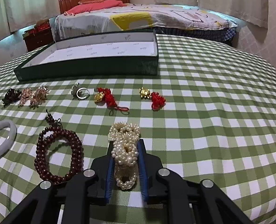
* **line length the spot at pixel x=212, y=144 to the spot at pixel x=242, y=58 (cm):** 37
* **more distant of the spot at pixel x=212, y=144 / the spot at pixel x=173, y=4:** spot at pixel x=173, y=4
* **distance camera to the spot at pixel x=45, y=73 (cm):** 24
* **measured depth of the spot at pixel x=44, y=30 (cm):** 154
* **the spot at pixel x=242, y=58 camera range (cm):** 33
* **camera-nearest of the spot at pixel x=41, y=75 and the spot at pixel x=158, y=150:** spot at pixel x=158, y=150
